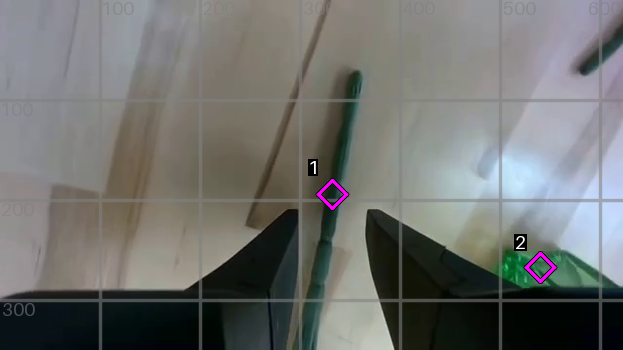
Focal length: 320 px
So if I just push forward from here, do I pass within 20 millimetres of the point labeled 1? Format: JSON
{"value": true}
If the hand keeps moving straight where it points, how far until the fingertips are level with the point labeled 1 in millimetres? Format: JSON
{"value_mm": 7}
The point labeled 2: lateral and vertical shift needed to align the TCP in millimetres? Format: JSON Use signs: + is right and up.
{"right_mm": 90, "up_mm": -31}
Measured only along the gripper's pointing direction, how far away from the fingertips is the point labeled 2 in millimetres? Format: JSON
{"value_mm": 18}
